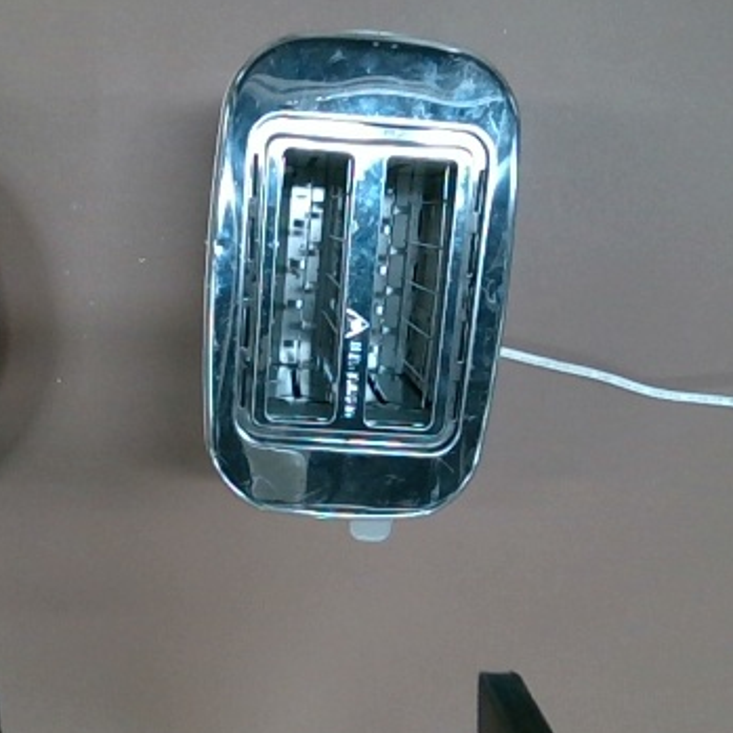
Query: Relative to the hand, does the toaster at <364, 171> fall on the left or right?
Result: Going by the photo, right.
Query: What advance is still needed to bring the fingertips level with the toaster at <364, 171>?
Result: It's 26.0 cm.
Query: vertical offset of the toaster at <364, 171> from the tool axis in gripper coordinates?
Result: It's 14.2 cm up.
